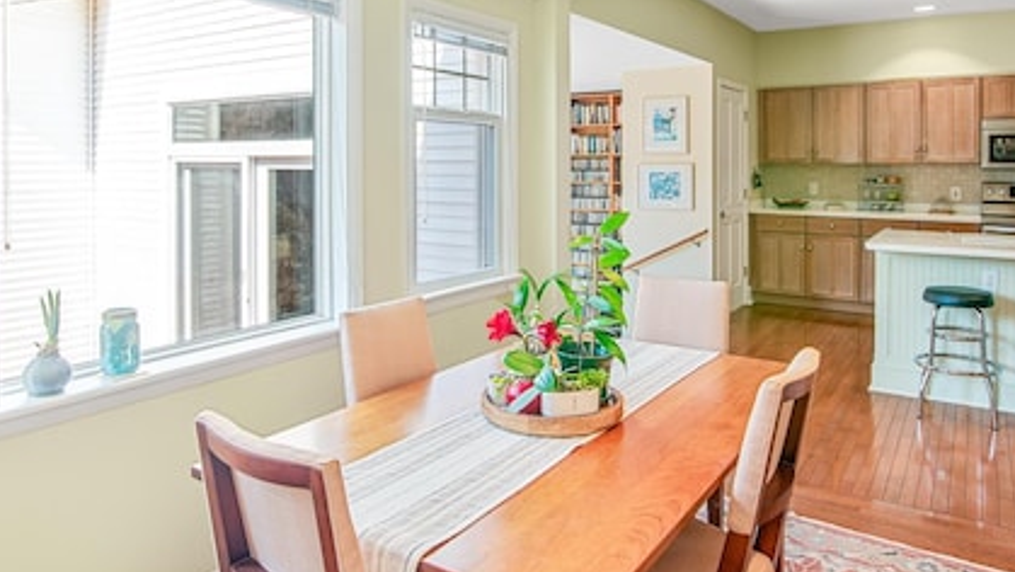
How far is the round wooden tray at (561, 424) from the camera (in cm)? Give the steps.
Edge pixels: (484, 415), (624, 413)
Actual size ≈ 33.9 cm
Apparent size = sqrt((624 - 484)^2 + (415 - 413)^2) = 140 px
Focal length ≈ 750 px
Distance from the camera = focal length * actual size / apparent size = 750 * 33.9 / 140 = 181.6 cm
